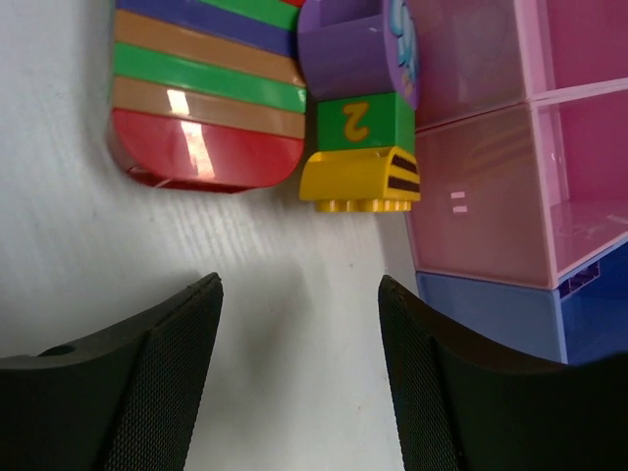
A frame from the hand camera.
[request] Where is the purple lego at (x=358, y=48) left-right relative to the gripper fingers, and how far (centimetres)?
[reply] 2.1 cm right.
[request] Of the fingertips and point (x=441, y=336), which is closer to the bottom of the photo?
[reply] Point (x=441, y=336).
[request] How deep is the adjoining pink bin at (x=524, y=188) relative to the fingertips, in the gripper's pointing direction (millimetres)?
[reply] 30 mm.
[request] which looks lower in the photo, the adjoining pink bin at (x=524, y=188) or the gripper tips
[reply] The gripper tips.
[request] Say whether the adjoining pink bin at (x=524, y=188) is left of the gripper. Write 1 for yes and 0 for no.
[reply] 0
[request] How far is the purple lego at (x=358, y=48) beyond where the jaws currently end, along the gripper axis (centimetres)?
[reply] 4.9 cm.
